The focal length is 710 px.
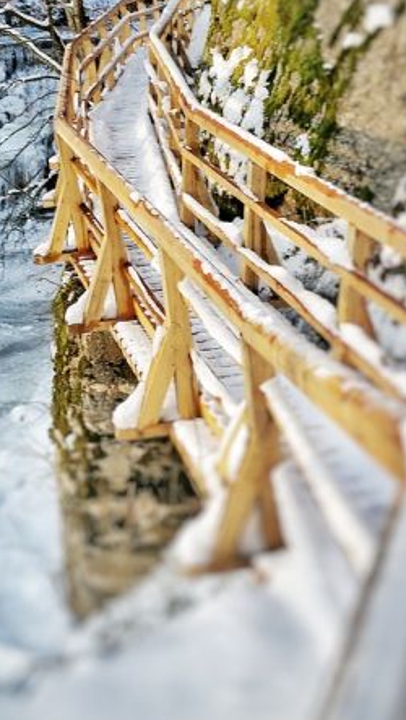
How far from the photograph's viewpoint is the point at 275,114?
5074 millimetres

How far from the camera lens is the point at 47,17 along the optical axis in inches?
336

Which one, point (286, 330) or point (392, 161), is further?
point (392, 161)

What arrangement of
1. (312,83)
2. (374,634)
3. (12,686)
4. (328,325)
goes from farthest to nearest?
1. (312,83)
2. (328,325)
3. (12,686)
4. (374,634)

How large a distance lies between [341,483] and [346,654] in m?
1.15

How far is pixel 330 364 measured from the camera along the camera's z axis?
2914 mm

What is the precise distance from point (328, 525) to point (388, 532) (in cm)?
85

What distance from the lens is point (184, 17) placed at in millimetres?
10777

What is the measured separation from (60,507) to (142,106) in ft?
21.8

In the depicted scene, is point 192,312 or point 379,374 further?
point 192,312

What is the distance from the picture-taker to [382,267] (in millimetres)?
3810

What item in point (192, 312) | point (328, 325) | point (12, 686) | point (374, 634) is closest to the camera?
point (374, 634)

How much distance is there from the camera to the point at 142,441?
5099 mm

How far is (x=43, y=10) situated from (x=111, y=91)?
1.47m

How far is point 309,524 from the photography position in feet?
9.48

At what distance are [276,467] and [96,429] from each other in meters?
2.48

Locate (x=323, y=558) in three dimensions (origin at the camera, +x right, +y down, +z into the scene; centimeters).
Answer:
(43, 71, 273)

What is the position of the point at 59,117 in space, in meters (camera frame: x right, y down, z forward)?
(-1.35, -2.28, 6.41)

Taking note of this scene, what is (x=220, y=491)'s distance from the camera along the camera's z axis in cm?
343

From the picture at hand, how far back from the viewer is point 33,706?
2.35 metres

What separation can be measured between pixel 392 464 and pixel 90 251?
5.49 meters

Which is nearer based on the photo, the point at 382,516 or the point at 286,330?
the point at 382,516

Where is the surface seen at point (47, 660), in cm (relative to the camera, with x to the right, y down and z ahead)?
(-57, 108, 264)
